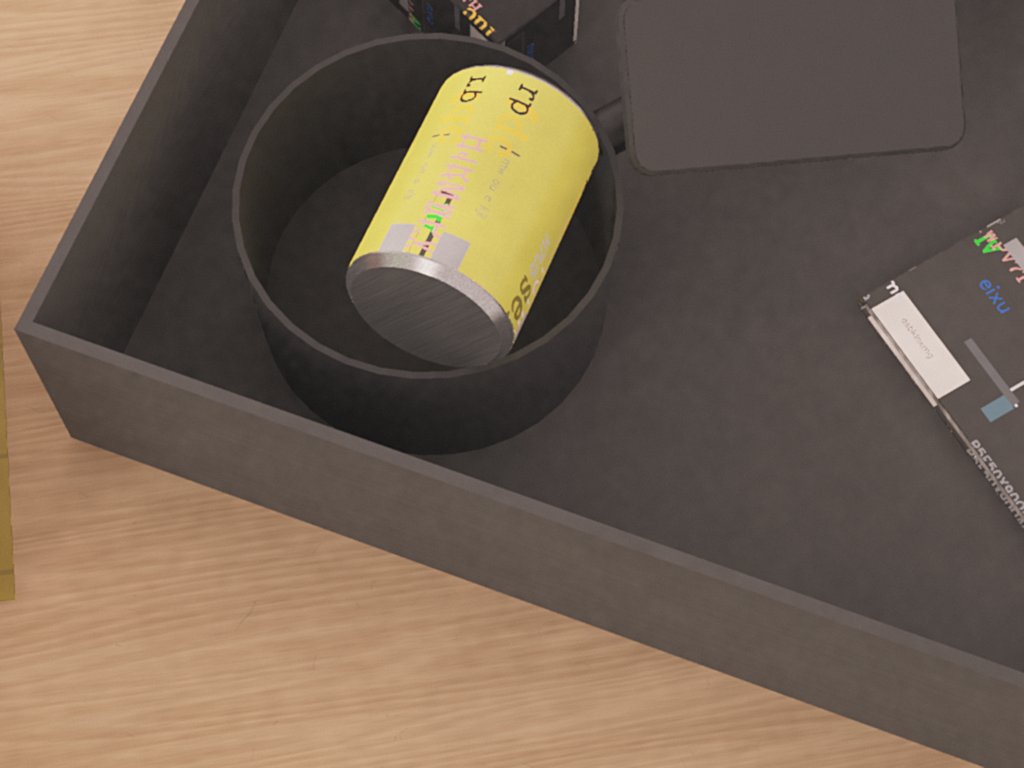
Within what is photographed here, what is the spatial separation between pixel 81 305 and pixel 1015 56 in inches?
19.00

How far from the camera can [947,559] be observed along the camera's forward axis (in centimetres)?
89.7

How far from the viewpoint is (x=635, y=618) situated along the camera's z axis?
853 mm

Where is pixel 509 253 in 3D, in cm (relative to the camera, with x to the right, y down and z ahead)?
(-0.1, -5.2, 79.2)

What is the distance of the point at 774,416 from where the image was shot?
92.4cm

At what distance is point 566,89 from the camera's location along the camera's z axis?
88.2 cm

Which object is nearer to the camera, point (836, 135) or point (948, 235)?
point (836, 135)

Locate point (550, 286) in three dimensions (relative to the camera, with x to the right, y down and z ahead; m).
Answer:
(0.018, -0.046, 0.945)

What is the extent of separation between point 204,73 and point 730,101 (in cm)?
24.3

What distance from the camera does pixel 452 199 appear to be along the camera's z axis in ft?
2.598

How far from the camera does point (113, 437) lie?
89.5 cm

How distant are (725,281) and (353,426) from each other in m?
0.194

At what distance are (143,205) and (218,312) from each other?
0.073m

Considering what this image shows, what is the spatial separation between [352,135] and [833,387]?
25.8cm

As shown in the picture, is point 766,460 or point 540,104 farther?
point 766,460

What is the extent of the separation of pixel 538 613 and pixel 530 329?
0.450ft

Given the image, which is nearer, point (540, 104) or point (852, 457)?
point (540, 104)

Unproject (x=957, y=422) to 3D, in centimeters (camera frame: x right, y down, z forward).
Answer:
(20.5, 1.8, 91.2)

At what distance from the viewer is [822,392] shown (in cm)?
92.9

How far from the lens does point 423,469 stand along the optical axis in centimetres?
78.7

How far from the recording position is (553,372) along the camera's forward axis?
2.873 ft
